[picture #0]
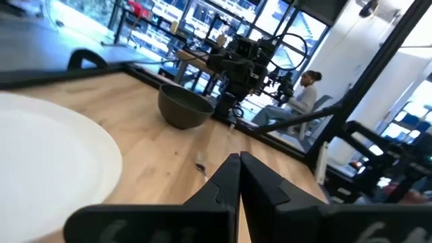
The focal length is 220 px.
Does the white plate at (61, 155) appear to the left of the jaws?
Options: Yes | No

Yes

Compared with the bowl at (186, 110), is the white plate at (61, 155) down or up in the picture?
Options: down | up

down

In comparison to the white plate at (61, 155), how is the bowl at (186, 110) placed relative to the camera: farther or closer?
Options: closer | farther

farther

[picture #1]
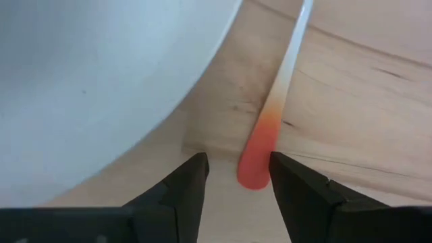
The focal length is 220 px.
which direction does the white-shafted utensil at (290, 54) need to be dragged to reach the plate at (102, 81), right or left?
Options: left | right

left

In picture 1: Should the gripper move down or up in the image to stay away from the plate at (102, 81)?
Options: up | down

down

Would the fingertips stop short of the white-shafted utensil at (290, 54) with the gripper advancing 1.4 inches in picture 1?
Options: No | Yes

No

